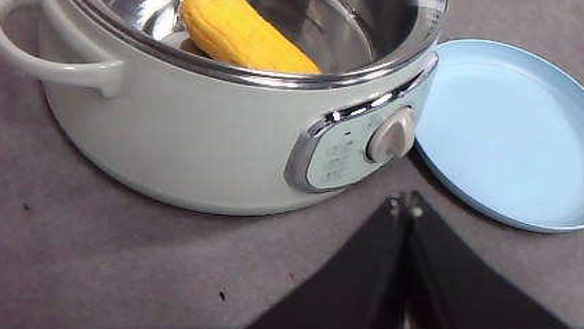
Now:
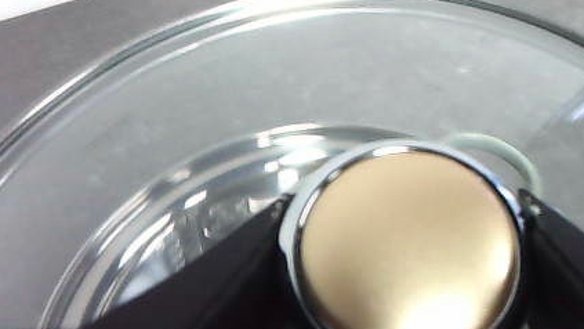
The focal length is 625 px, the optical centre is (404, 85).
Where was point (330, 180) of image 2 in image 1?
moved
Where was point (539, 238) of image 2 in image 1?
on the gripper
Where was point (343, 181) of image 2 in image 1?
moved
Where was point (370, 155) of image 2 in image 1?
moved
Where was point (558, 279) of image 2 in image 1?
on the gripper
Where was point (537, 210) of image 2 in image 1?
on the gripper
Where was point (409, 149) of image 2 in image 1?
moved
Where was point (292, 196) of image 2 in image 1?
moved
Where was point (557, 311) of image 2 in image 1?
on the gripper
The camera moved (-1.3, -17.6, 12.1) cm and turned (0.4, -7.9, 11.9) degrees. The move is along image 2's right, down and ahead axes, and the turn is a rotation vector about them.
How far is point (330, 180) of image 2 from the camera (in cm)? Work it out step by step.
In image 1: it moved, so can't triangulate
Depth ≈ 11.0 cm
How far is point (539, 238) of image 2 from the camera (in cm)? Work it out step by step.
In image 1: it moves with the camera, so can't triangulate
Depth ≈ 10.8 cm
